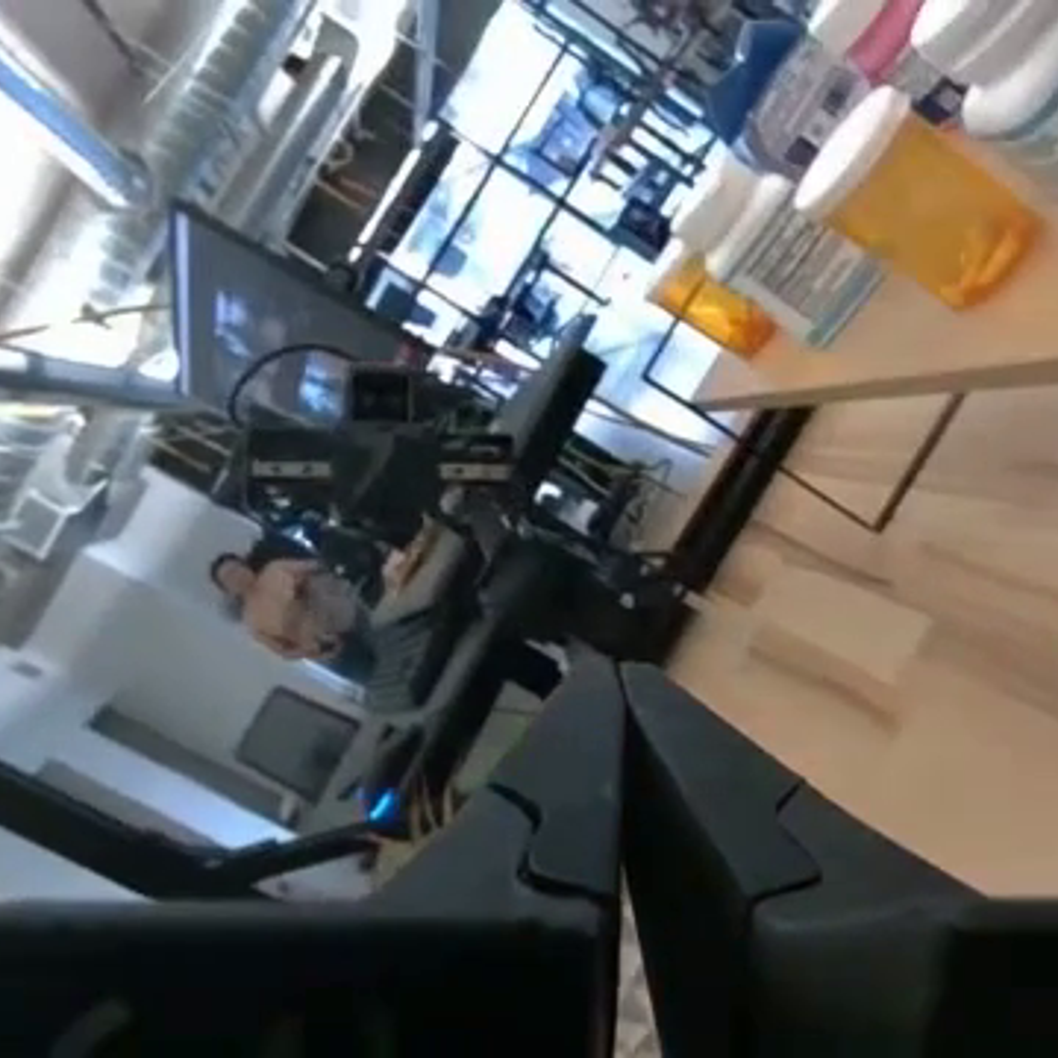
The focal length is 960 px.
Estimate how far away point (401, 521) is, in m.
0.646
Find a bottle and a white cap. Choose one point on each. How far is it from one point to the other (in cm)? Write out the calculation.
Bottle: pixel (889, 186), depth ≈ 29.4 cm
White cap: pixel (865, 133), depth ≈ 29.2 cm
Gap across the image ≈ 1.7 cm
Depth gap = 29.4 - 29.2 = 0.2 cm
Distance = √(gap across the image² + depth gap²) = √(1.7² + 0.2²) = 1.7 cm
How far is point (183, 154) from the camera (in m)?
4.456
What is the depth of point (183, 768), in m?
4.707
